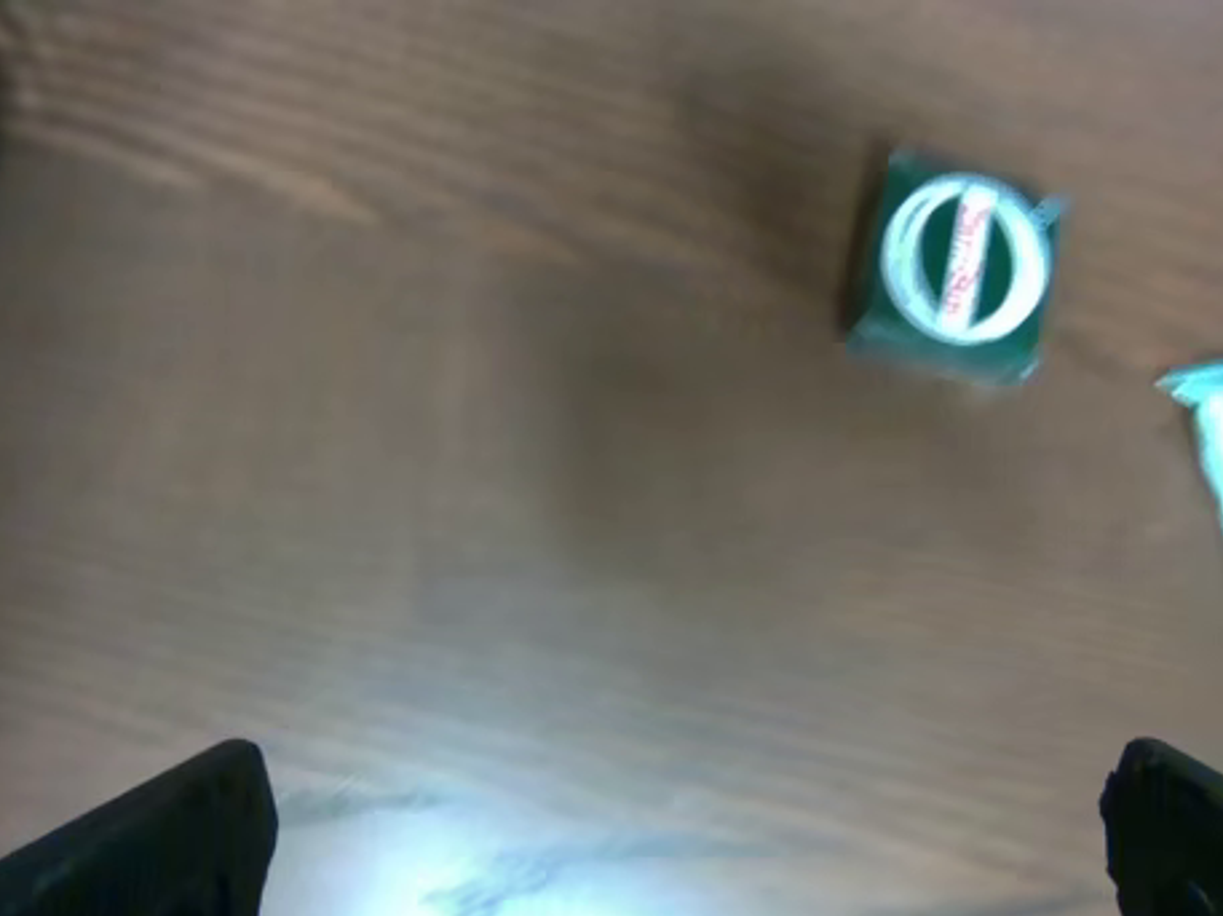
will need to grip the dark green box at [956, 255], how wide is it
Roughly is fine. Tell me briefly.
Just about 7cm.
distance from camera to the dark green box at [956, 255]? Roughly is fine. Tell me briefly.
Close to 29cm.
